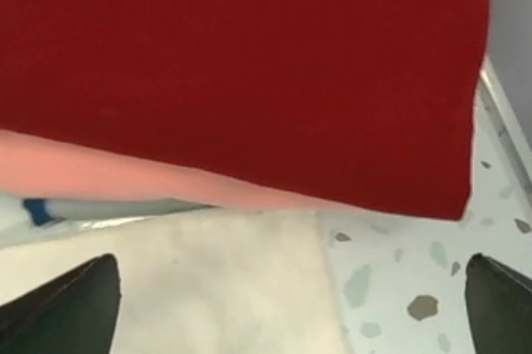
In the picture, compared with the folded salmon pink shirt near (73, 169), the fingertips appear lower.
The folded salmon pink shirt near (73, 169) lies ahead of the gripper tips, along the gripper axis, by 9 cm.
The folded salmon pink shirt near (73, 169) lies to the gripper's left.
